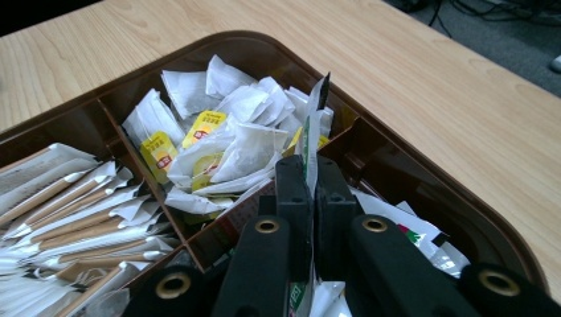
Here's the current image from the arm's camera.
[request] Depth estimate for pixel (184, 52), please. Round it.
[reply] 21cm
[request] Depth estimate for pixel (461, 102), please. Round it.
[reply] 26cm
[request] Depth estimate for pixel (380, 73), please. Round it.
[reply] 28cm
